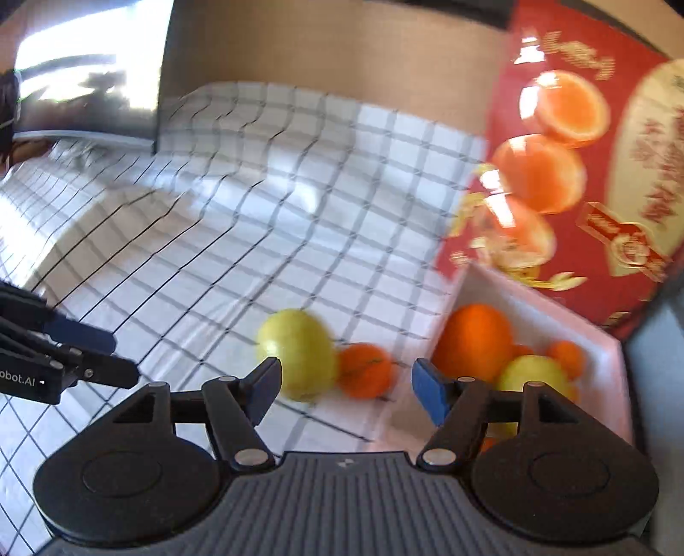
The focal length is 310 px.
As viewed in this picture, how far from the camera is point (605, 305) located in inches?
9.61

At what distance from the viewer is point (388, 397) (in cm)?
24.7

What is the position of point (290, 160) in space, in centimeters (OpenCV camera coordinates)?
(-6.7, -15.8, 37.0)

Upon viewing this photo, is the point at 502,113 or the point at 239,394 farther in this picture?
the point at 502,113

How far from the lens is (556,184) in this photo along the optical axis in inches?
9.13

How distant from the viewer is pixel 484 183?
11.60 inches

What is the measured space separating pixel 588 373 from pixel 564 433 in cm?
31.1

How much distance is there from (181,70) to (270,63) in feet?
0.593

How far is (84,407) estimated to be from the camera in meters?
0.179

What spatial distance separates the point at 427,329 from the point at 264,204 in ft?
0.787

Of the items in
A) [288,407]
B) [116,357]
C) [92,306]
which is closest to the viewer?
[116,357]

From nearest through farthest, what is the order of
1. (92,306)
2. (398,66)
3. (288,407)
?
(288,407) < (92,306) < (398,66)

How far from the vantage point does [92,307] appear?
0.252 meters

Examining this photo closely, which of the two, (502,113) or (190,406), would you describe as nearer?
(190,406)

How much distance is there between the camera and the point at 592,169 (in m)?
0.203

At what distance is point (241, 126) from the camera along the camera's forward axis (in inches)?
14.97

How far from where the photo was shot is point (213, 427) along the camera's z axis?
65mm

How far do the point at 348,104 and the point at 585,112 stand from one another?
280 mm

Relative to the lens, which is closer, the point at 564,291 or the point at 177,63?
the point at 564,291

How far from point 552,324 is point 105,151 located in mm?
770

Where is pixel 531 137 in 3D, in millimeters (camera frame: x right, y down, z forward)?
(171, -137, 231)

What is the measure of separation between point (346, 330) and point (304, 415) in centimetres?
9.6

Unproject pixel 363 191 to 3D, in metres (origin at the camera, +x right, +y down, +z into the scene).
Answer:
(0.022, -0.116, 0.372)
